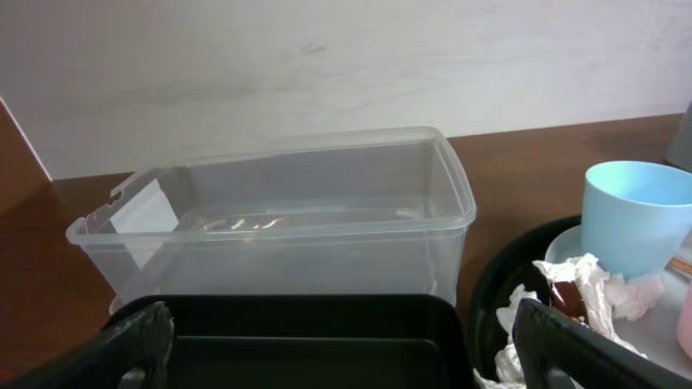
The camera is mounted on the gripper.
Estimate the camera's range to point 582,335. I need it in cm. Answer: 7.1 centimetres.
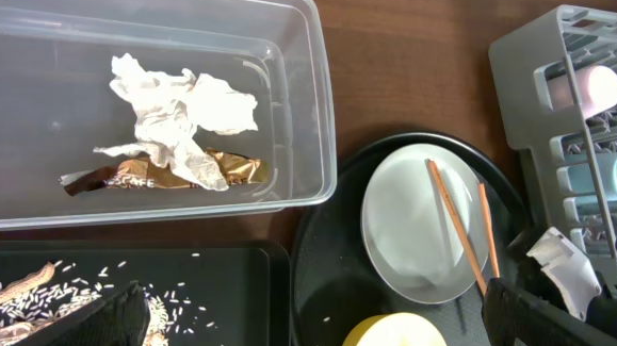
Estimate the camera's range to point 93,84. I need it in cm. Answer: 32.6 centimetres.
